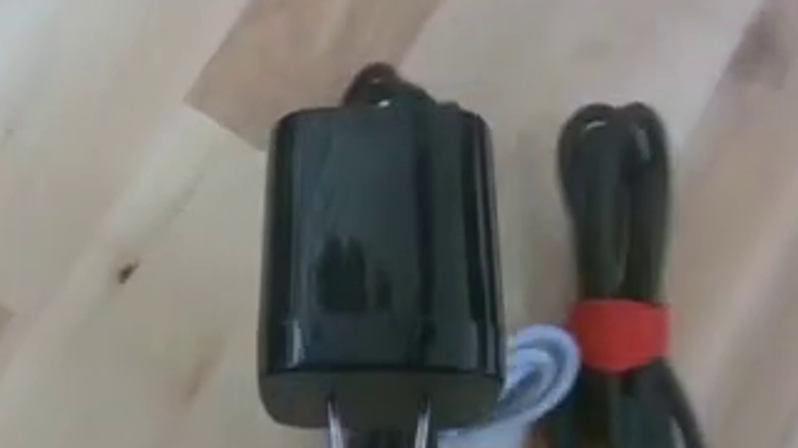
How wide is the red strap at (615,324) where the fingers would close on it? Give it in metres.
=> About 0.025 metres
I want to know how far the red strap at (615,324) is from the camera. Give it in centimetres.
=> About 21.7 centimetres
